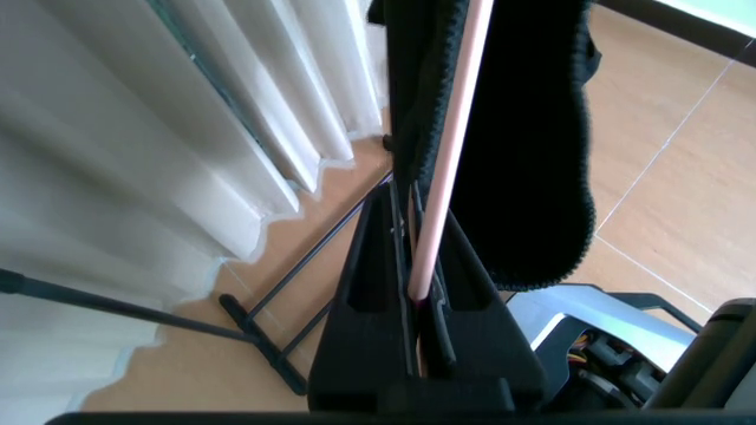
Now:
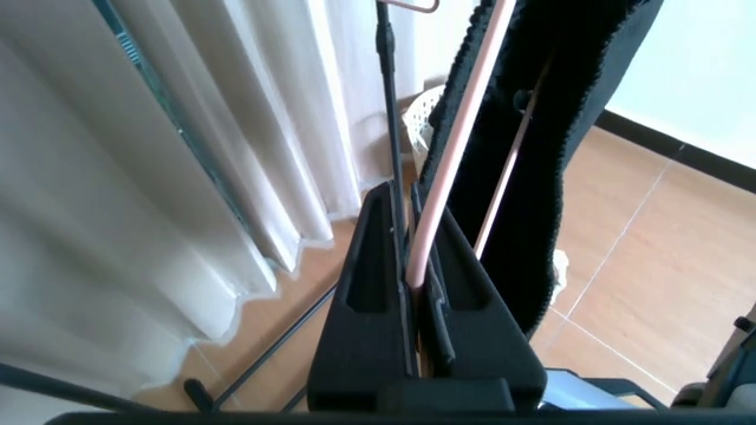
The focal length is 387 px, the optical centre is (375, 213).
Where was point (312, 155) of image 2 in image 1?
[327, 68]
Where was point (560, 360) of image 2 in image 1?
[584, 275]
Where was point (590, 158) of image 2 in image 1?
[633, 63]
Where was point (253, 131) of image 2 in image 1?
[263, 47]
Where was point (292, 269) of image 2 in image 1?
[314, 190]
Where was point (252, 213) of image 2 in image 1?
[270, 136]
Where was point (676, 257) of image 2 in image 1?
[722, 171]
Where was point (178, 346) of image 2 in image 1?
[210, 264]
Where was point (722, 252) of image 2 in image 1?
out of view
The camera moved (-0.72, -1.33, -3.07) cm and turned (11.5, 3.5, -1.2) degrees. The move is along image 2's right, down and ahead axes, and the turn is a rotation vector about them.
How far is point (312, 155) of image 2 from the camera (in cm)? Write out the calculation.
Match in image 1: (327, 68)
Lens distortion: small
Without the rotation = (327, 68) rotated by (-11.5, -3.5, 1.2) degrees = (308, 149)
Parallax in y = 149 - 155 = -6 px, too small to triangulate
Depth ≈ 116.8 cm
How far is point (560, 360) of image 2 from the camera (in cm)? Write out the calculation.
Match in image 1: (584, 275)
Lens distortion: small
Without the rotation = (584, 275) rotated by (-11.5, -3.5, 1.2) degrees = (563, 359)
Parallax in x = 563 - 560 = 3 px, too small to triangulate
Depth ≈ 109.9 cm
